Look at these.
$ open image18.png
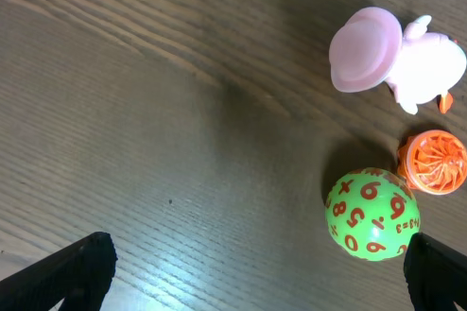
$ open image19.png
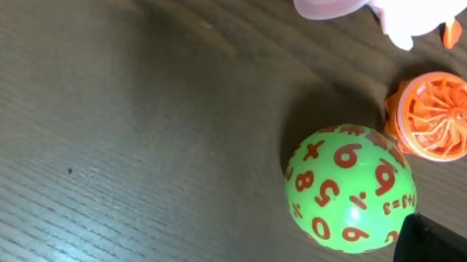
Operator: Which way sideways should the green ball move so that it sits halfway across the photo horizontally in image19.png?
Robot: Left.
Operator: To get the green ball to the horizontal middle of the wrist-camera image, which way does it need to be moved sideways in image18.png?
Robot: Left.
